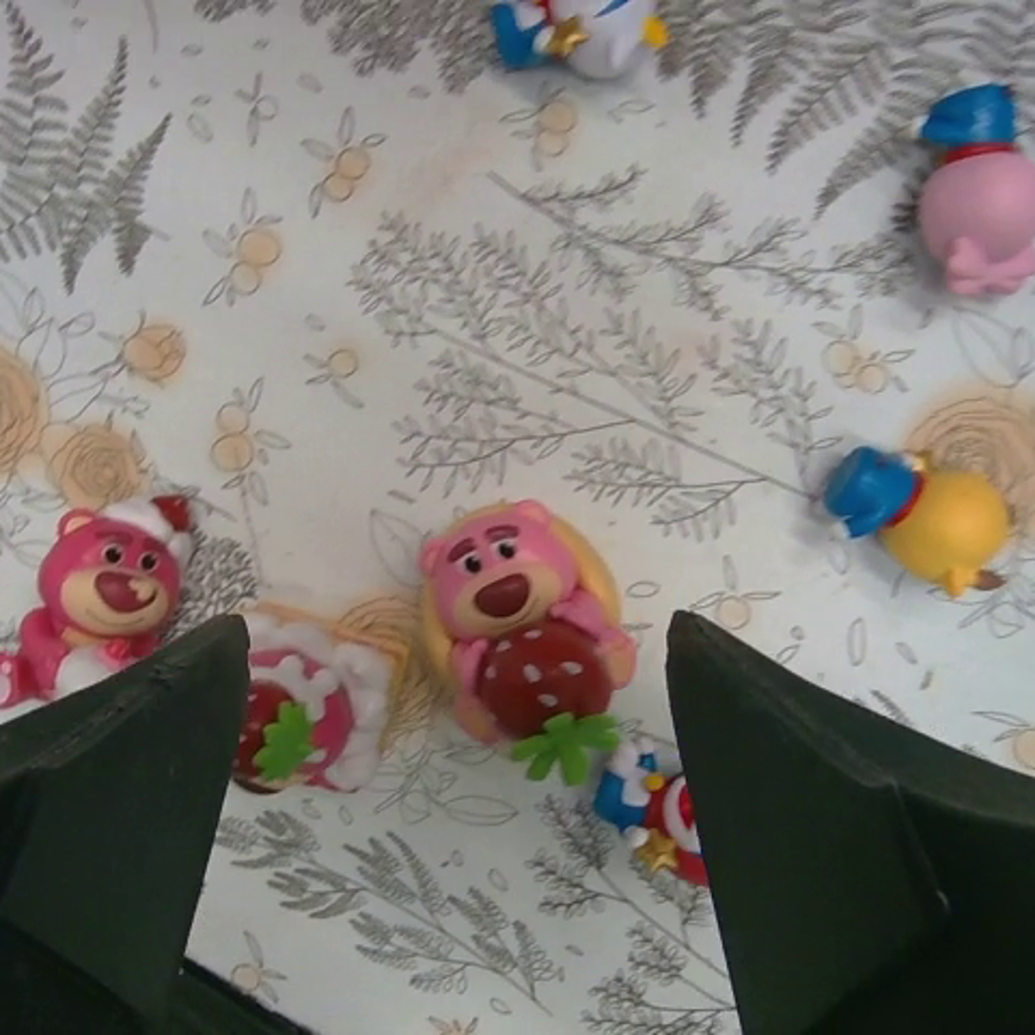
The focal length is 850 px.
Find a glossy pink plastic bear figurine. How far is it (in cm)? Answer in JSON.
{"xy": [988, 199], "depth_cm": 20.7}
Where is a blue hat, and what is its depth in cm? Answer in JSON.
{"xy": [969, 117], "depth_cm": 21.2}
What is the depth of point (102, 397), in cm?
25.4
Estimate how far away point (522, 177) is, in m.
0.24
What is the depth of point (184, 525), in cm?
24.2
